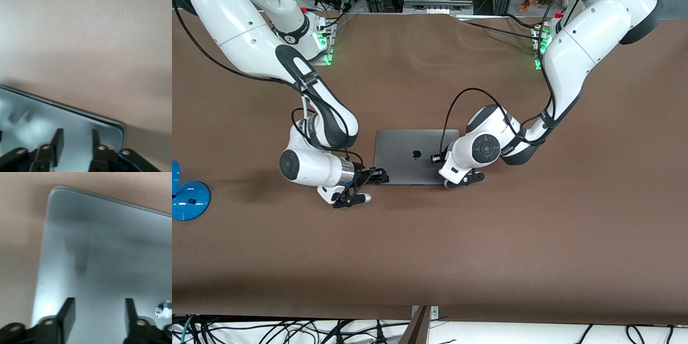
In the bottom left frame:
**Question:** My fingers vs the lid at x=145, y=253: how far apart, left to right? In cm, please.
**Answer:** Around 4.6 cm right.

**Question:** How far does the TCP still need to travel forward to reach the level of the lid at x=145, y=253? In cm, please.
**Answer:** That'd be 2.3 cm.

